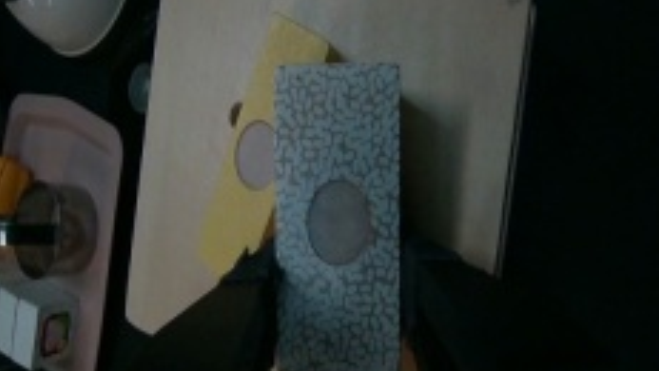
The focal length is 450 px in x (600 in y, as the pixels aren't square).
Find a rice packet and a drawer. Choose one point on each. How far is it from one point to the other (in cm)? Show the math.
Rice packet: at (338, 209), depth ~ 12.2 cm
Drawer: at (474, 9), depth ~ 14.4 cm
Difference across the image ~ 6.6 cm
Depth difference = 14.4 - 12.2 = 2.2 cm
Distance = sqrt(difference across the image**2 + depth difference**2) = sqrt(6.6**2 + 2.2**2) = 7.0 cm
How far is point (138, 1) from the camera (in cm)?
34.2
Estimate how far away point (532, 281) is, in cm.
22.9
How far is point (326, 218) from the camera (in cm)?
12.2
